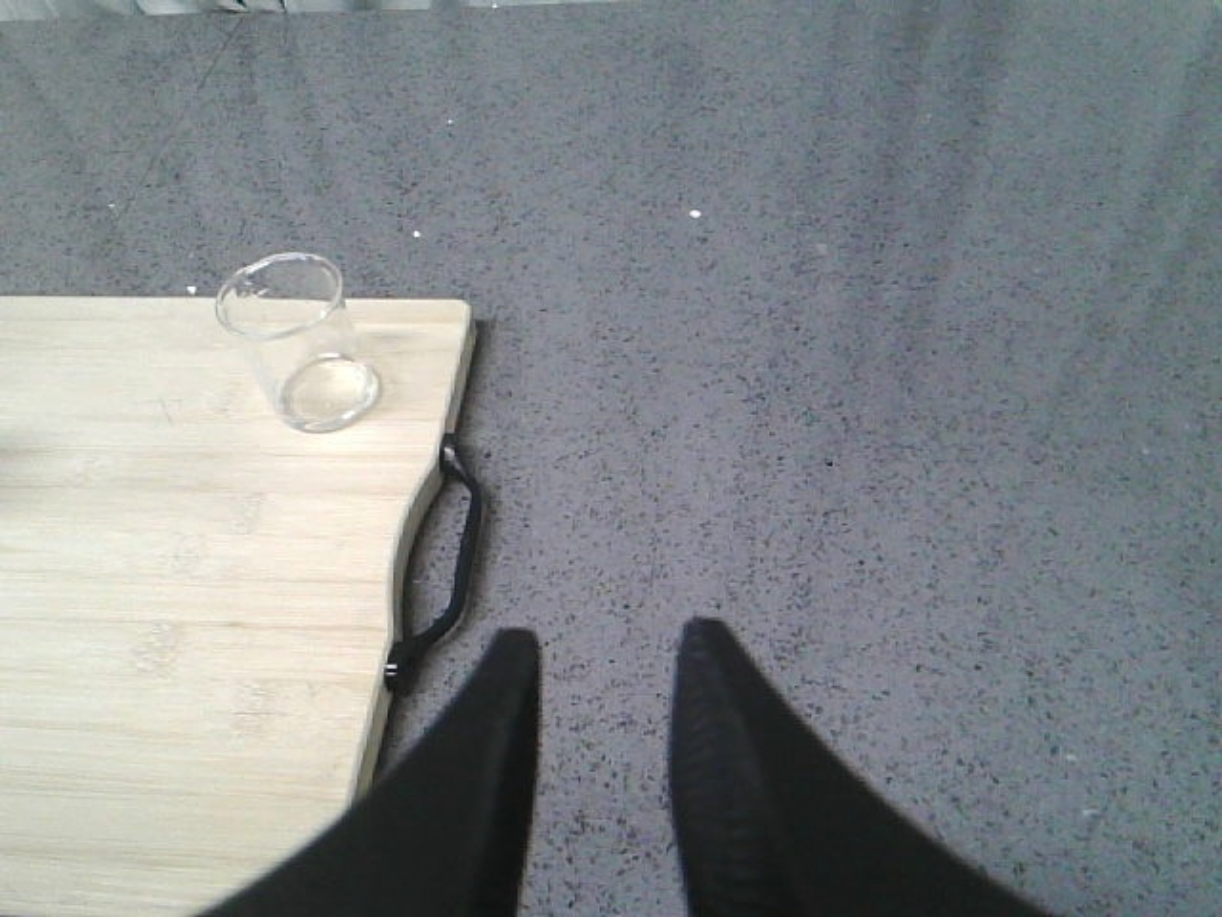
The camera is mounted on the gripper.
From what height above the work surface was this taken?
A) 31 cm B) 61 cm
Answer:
A)
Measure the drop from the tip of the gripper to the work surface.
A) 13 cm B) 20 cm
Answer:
B)
